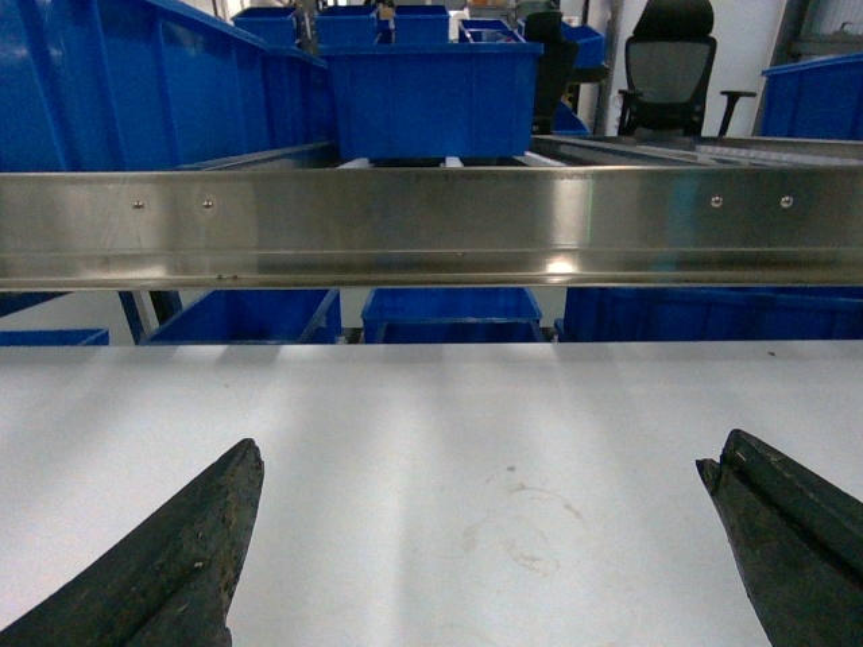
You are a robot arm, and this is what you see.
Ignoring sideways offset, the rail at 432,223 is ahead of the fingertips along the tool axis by 36 cm.
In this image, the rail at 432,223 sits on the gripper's left.
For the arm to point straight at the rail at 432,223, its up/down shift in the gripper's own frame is 8 cm down.
